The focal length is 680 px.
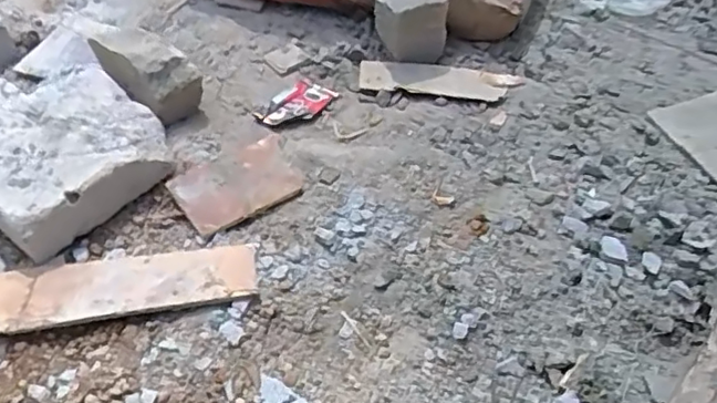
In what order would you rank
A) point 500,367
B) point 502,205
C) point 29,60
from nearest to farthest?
1. point 500,367
2. point 502,205
3. point 29,60

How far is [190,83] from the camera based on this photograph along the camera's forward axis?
0.926m

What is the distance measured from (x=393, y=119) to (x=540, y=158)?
205 mm

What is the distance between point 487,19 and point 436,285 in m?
0.462

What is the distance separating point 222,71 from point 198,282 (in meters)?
0.414

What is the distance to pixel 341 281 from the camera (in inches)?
29.63

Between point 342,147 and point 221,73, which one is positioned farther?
point 221,73

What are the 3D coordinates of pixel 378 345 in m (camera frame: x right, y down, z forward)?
(0.021, 0.150, 0.700)

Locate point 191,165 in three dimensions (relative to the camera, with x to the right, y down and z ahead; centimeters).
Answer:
(-21.5, -4.7, 87.5)

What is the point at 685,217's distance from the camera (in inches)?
32.04

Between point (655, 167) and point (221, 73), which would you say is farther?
point (221, 73)

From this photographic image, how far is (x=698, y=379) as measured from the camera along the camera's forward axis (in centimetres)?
62.3

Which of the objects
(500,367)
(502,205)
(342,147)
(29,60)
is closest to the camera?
(500,367)

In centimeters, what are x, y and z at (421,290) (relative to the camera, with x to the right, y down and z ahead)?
(6.8, 9.7, 73.6)

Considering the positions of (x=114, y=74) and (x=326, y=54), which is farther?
(x=326, y=54)

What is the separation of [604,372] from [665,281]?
0.135 metres

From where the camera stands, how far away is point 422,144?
89.8 centimetres

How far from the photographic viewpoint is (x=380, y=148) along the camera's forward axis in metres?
0.895

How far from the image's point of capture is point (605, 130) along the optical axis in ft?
3.008

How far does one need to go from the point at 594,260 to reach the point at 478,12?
17.01 inches

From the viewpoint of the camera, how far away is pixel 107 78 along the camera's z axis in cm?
91.0

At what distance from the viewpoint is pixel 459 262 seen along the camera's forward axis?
761 millimetres

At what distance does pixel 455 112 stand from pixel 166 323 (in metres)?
0.482
